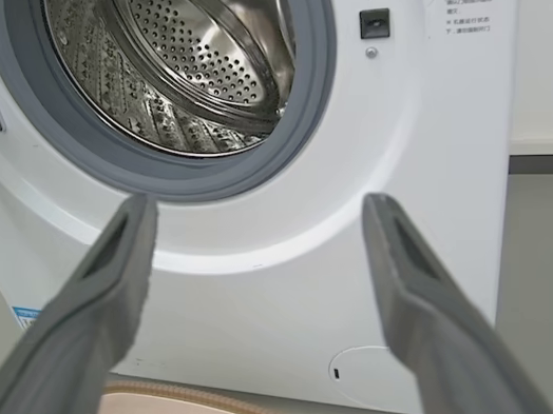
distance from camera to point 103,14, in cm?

Maybe 82.9 cm.

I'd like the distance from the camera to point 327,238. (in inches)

About 19.8 in.

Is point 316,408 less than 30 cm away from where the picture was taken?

No.

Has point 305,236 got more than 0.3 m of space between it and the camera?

Yes.

